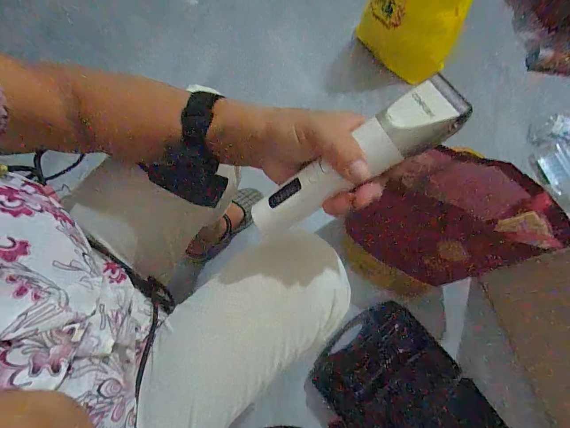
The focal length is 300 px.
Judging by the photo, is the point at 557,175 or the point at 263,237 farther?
the point at 557,175

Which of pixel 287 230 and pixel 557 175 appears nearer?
pixel 287 230

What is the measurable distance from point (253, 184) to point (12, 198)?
0.18m

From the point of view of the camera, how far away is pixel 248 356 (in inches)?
12.55

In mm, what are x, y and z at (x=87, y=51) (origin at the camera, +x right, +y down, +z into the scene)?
(-116, -95, 177)

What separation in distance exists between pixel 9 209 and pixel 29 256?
0.04 metres

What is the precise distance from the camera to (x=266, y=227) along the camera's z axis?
289 mm

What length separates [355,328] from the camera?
0.69 metres

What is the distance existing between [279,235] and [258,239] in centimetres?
2.2

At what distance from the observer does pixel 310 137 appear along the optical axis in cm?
21.6

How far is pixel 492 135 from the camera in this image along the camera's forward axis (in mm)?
943

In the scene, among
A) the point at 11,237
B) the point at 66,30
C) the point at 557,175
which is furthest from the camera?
the point at 557,175

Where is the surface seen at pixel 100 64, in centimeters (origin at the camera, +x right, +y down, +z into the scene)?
(-11.3, -9.1, 18.4)

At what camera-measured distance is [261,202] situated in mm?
277

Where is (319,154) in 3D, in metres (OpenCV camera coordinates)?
(0.027, -0.046, 0.233)

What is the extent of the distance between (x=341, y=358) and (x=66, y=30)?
2.347 feet

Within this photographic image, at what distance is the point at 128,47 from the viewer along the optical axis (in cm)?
16.5

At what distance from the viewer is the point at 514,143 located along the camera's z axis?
3.081 ft

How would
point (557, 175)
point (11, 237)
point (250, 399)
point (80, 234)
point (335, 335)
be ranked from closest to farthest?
1. point (11, 237)
2. point (80, 234)
3. point (250, 399)
4. point (335, 335)
5. point (557, 175)

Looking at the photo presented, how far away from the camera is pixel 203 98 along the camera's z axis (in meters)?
0.19

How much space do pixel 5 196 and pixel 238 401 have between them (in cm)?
27.5
